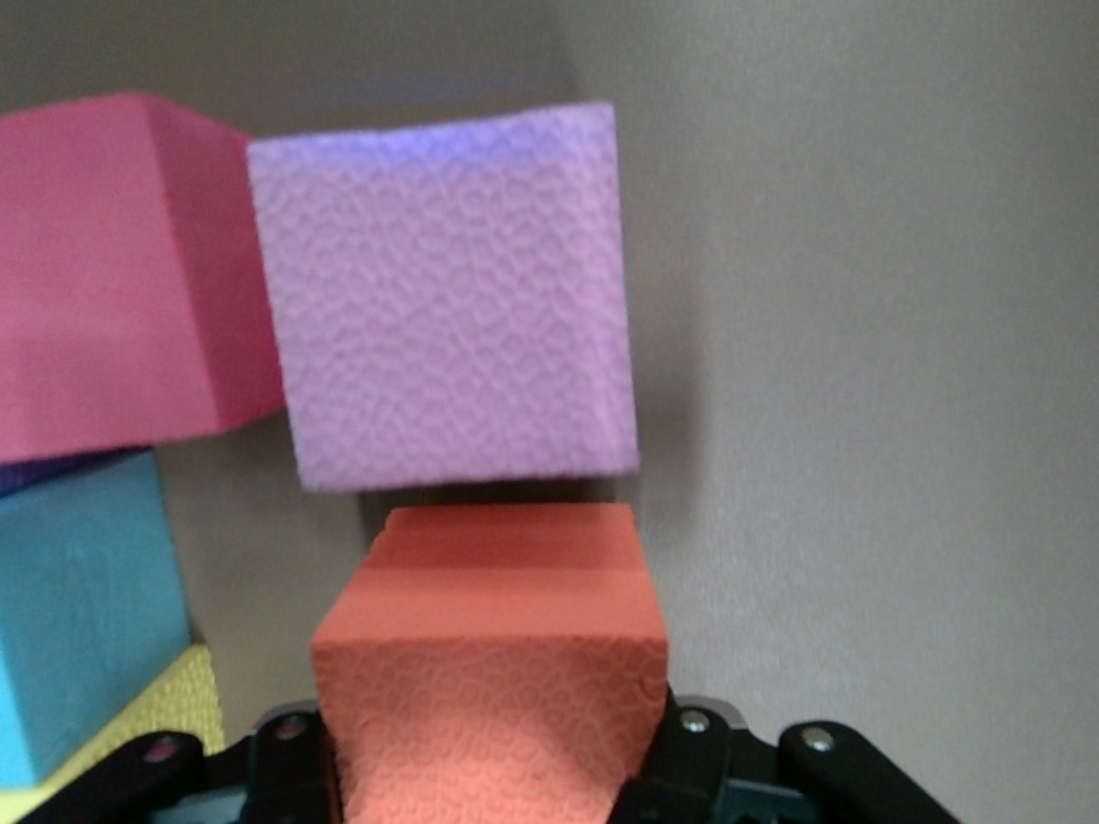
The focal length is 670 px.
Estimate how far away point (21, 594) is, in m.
0.141
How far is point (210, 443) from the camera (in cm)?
18.3
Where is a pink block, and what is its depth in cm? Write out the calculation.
Pixel: (139, 339)
Edges: (99, 99), (143, 443)
Span in pixels = √((143 − 99)² + (443 − 99)²) = 347 px
Physical span ≈ 5.7 cm
Depth = focal length × physical span ÷ span in pixels = 670 × 5.7 ÷ 347 = 11.0 cm
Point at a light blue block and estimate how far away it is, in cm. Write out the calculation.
Pixel: (93, 608)
Edges: (94, 466), (94, 733)
Span in pixels = 733 − 466 = 267 px
Physical span ≈ 6.4 cm
Depth = focal length × physical span ÷ span in pixels = 670 × 6.4 ÷ 267 = 16.1 cm
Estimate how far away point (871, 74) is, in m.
0.153
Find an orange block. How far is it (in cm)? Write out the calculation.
Pixel: (490, 653)
Edges: (315, 664), (667, 664)
Span in pixels = 667 − 315 = 352 px
Physical span ≈ 5.9 cm
Depth = focal length × physical span ÷ span in pixels = 670 × 5.9 ÷ 352 = 11.2 cm
